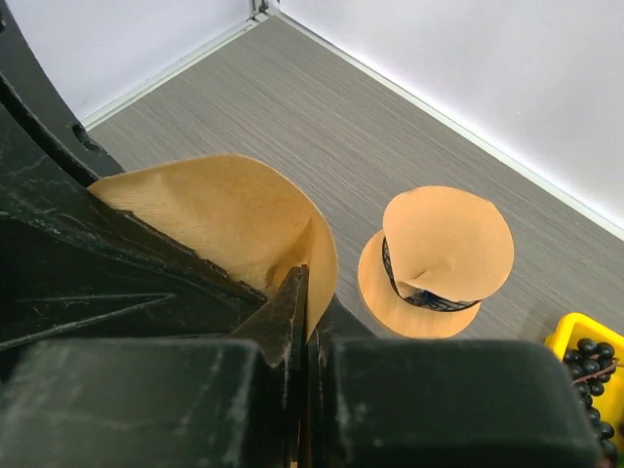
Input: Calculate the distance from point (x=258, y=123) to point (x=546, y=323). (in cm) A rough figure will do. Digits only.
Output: 51
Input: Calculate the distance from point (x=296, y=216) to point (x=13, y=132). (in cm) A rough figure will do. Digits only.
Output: 8
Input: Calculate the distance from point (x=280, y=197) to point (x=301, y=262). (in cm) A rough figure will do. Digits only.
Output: 3
